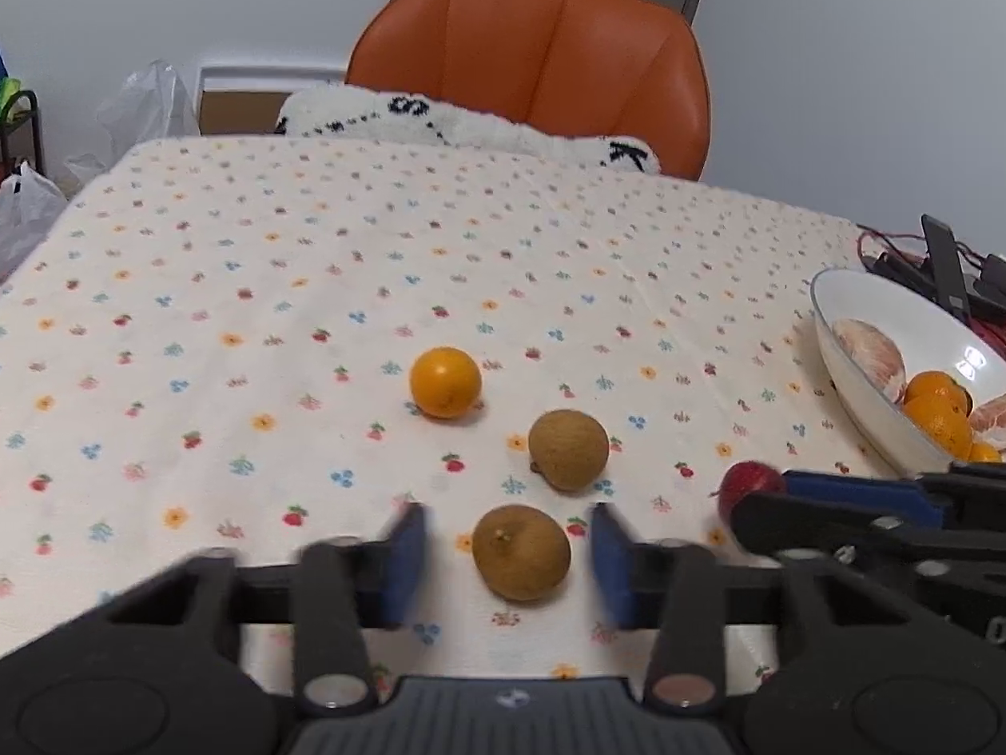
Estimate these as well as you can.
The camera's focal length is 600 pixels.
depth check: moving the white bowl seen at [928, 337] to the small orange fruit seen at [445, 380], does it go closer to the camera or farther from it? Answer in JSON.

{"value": "closer"}

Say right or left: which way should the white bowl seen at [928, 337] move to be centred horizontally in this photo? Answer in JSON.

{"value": "left"}

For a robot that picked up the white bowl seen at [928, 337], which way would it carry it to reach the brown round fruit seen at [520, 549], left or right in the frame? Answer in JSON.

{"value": "left"}

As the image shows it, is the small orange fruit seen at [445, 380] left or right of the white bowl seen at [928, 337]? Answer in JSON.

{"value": "left"}

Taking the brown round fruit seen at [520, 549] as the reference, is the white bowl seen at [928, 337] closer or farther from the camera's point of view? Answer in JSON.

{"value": "farther"}

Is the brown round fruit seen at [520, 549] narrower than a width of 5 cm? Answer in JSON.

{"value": true}

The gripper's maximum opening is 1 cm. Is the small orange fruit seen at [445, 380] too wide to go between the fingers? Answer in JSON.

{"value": true}

